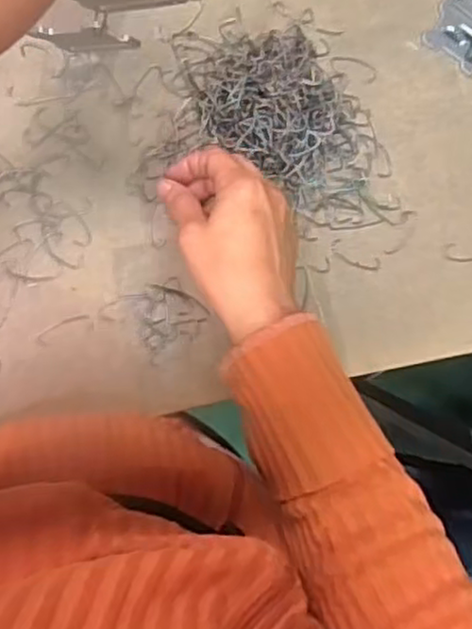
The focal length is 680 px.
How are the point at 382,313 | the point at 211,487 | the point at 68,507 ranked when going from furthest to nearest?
the point at 382,313 → the point at 211,487 → the point at 68,507

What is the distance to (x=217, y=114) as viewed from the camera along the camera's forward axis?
452 millimetres

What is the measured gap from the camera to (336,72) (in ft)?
1.61

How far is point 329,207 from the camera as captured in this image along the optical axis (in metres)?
0.50

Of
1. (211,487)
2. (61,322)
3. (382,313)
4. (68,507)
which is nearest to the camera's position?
(68,507)

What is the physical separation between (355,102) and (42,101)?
0.23 m

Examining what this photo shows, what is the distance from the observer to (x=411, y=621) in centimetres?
33.0

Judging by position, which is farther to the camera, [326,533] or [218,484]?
[218,484]

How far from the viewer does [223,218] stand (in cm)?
38.7

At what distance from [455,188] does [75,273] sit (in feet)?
0.95

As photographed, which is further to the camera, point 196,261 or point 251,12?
point 251,12

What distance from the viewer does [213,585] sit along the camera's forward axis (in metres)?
0.29

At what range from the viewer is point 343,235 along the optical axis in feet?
1.67

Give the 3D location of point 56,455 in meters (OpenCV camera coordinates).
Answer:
(-0.102, 0.077, 0.384)

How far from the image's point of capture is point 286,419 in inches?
14.20

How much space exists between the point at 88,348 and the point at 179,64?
20.7 cm

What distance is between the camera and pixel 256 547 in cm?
31.2

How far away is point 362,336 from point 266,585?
0.836 feet

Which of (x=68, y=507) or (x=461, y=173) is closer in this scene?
(x=68, y=507)

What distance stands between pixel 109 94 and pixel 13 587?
1.064 ft

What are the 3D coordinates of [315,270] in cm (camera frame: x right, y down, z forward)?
(5.6, -3.4, 50.9)

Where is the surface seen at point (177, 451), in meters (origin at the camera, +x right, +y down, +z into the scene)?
(-0.037, 0.081, 0.424)

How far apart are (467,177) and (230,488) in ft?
0.96
